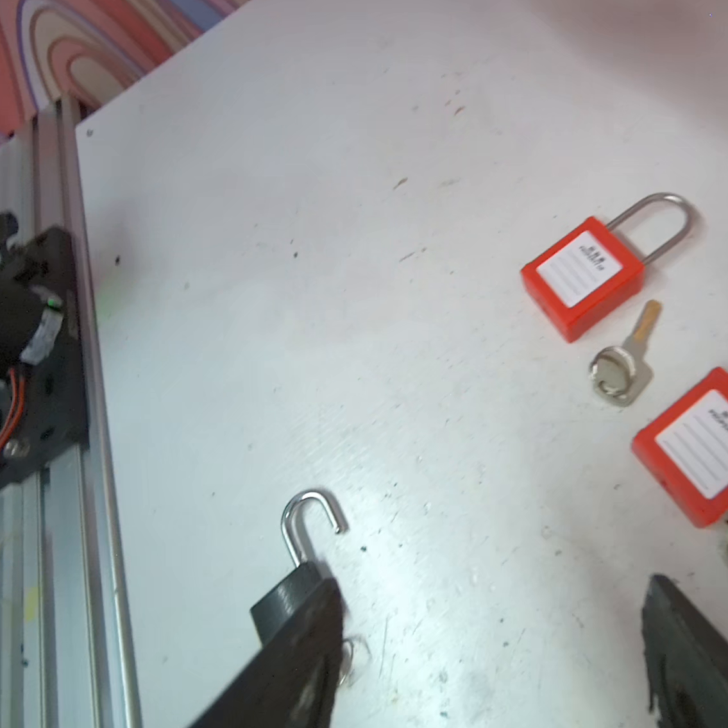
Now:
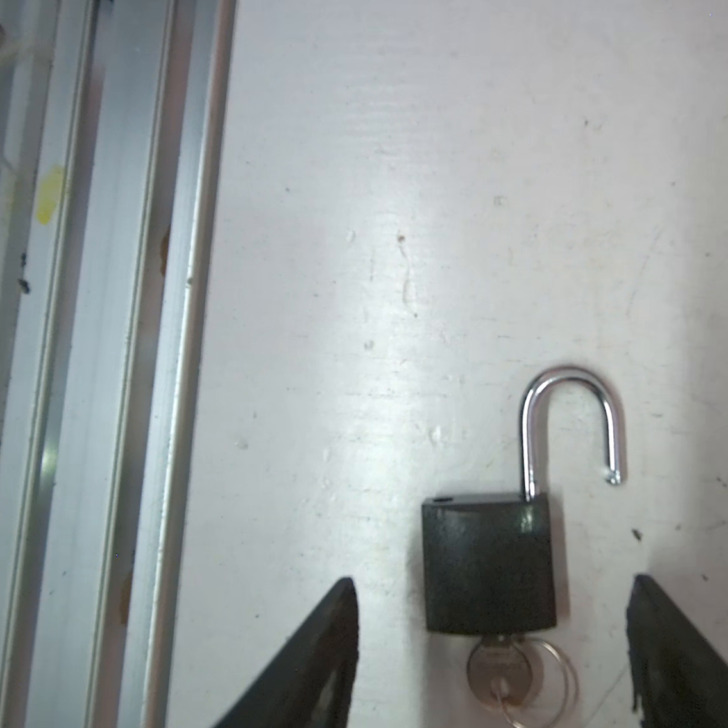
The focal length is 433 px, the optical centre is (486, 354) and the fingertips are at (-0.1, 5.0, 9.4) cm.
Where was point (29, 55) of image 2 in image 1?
[10, 538]
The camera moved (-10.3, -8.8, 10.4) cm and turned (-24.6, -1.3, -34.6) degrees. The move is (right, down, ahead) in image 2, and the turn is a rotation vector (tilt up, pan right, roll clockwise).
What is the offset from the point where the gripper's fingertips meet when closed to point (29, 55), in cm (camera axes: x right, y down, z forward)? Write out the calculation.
Same point in image 1: (10, 538)
Lens distortion: small
Without the rotation = (10, 538) rotated by (24.6, 1.3, 34.6) degrees = (41, 49)
Shift in x = 41 - 29 = 12 px
Pixels from centre = 41 - 486 = -445 px
Depth = (focal length * move right - pixels from centre * move ahead) / shift = (433 * (-10.3) - (-445) * 10.4) / 12 = (-4459.9 - (-4628)) / 12 = 168.1 / 12 = 14.0 cm
Right of the camera ~ -14.8 cm
Down from the camera ~ -9.2 cm
From the fingertips = (right, down, depth) - fingertips = (-14.8, -9.2, 14.0) - (-0.1, 5.0, 9.4) = (-14.7, -14.2, 4.6) cm
Would closing now pinch that exact spot? no
